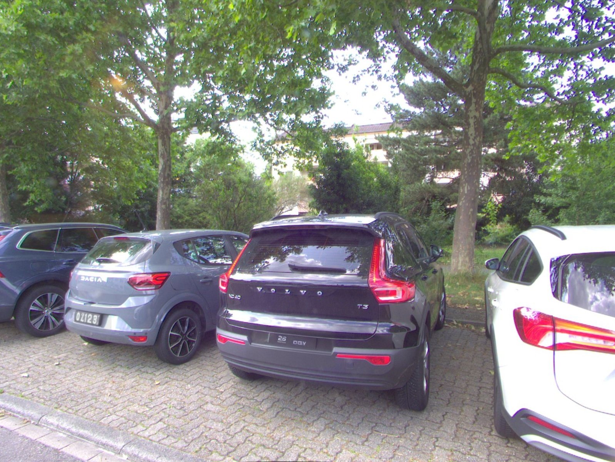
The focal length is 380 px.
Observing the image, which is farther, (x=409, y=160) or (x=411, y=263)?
(x=409, y=160)

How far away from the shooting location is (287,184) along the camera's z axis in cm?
3125

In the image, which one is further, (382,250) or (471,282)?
(471,282)

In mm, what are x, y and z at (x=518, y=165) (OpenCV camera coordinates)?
(11775, -3519, 21995)

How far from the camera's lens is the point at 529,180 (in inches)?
993

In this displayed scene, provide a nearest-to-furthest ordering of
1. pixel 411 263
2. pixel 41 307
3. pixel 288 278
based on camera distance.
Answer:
pixel 288 278, pixel 411 263, pixel 41 307

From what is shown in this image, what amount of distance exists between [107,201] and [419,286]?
28029 millimetres

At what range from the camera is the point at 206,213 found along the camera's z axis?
3384 cm

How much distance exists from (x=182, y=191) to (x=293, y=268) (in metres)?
35.6

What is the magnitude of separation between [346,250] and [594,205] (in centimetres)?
1649

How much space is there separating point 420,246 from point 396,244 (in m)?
1.23

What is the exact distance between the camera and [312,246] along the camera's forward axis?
3.13m

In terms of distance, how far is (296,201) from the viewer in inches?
1212

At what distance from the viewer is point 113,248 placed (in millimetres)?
4914

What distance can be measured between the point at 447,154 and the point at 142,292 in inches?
1010

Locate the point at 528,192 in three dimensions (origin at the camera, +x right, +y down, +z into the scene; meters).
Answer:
(13.36, -2.24, 23.81)

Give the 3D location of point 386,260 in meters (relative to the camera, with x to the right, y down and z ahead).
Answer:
(0.58, 0.21, 2.85)

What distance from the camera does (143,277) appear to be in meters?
3.97

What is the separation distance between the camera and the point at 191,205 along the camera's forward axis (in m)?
33.6

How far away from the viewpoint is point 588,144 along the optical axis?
1264cm

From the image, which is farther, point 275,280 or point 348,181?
point 348,181

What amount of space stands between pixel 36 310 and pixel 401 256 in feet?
17.4

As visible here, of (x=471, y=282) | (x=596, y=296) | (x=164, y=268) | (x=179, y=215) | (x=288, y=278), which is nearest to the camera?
(x=596, y=296)
